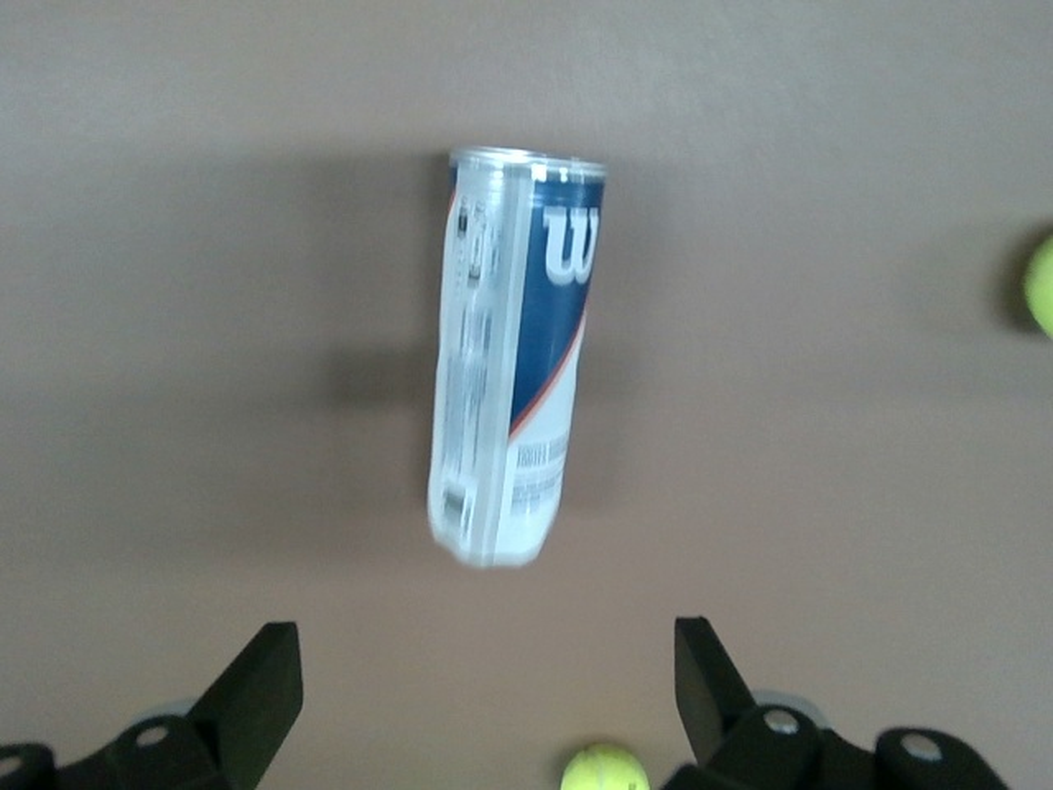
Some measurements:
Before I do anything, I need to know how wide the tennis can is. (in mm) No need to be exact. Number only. 69
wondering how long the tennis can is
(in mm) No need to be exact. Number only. 211
